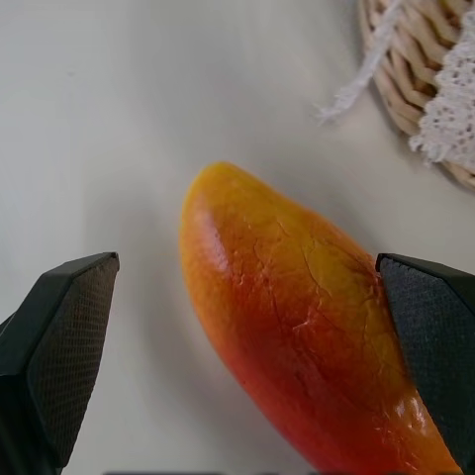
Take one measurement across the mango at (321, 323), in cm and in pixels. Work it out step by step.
Real size ≈ 4.6 cm
Opposite edges: (225, 363), (385, 298)
Size in pixels = √((385 − 225)² + (363 − 298)²) = 173 px
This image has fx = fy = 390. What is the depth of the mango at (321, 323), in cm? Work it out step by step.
Distance from the camera = focal length × real size ÷ size in pixels = 390 × 4.6 ÷ 173 = 10.4 cm
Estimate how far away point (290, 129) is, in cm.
17.7
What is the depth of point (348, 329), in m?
0.090
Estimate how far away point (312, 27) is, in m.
0.202
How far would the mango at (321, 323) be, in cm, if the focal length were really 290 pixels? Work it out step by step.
Distance from the camera = focal length × real size ÷ size in pixels = 290 × 4.6 ÷ 173 = 7.7 cm
